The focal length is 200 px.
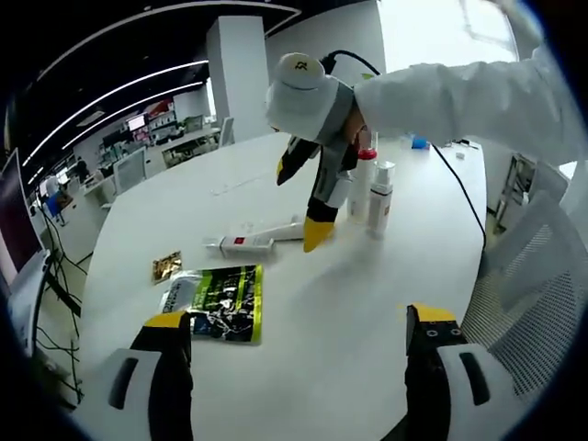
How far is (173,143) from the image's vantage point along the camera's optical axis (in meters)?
2.040

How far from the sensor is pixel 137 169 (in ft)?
4.231

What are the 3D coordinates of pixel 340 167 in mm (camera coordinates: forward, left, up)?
(176, -40, 50)

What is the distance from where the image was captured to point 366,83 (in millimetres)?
145

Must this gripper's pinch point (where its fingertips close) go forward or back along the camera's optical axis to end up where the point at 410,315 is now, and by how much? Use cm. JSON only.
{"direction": "back", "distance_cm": 3.2}

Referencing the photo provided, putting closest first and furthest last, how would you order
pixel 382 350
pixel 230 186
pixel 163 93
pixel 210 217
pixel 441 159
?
pixel 382 350
pixel 210 217
pixel 230 186
pixel 441 159
pixel 163 93

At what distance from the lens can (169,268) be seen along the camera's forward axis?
0.914 ft

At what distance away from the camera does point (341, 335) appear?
18.3cm

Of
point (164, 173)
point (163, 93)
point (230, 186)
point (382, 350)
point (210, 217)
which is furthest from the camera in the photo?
point (163, 93)

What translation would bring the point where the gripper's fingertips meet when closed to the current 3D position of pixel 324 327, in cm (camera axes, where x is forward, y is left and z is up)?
(7.0, -3.3, -6.9)

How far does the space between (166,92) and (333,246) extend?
6425 mm

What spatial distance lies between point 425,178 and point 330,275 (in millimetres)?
445

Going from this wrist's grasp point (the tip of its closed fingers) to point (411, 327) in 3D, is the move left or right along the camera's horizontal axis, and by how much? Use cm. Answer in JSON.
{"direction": "right", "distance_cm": 6.6}

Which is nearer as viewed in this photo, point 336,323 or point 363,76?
point 336,323

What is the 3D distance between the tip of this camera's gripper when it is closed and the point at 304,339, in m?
0.100

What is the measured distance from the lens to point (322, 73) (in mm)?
120

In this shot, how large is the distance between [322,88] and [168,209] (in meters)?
0.510

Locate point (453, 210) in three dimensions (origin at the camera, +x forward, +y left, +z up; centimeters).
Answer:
(33.9, -35.4, 2.3)

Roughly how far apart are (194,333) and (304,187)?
15.27 inches

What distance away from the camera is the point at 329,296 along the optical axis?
0.228 metres

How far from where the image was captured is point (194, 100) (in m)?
4.477

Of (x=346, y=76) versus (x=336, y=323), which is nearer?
(x=336, y=323)

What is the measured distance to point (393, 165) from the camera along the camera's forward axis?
0.776ft

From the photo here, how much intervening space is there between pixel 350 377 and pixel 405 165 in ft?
2.012

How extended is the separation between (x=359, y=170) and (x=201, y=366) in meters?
0.338

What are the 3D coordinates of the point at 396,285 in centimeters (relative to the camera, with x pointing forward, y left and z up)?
(22.5, -13.1, -8.5)

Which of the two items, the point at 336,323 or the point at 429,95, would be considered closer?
the point at 429,95
